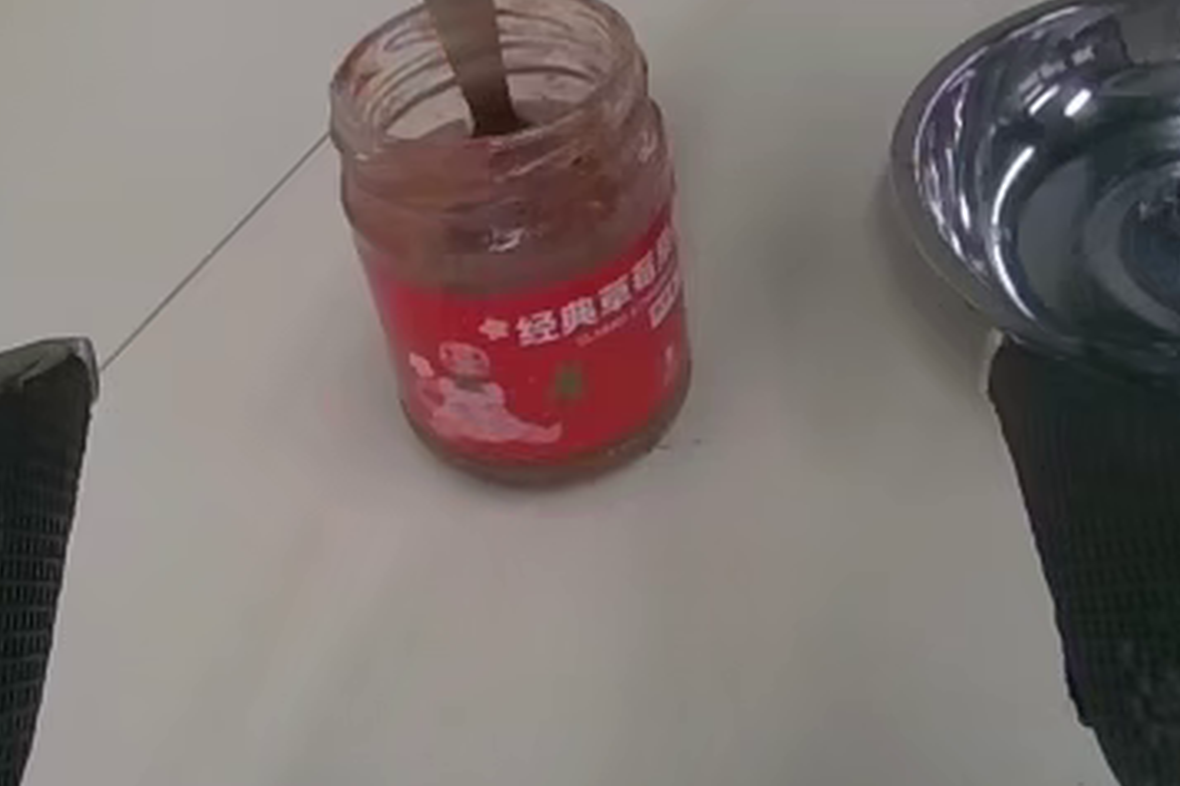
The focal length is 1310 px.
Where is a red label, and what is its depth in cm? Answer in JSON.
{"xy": [513, 288], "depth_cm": 21.0}
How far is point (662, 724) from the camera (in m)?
0.206
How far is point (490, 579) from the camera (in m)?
0.233
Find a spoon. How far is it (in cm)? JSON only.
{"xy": [457, 4], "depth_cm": 20.8}
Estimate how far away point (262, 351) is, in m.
0.291
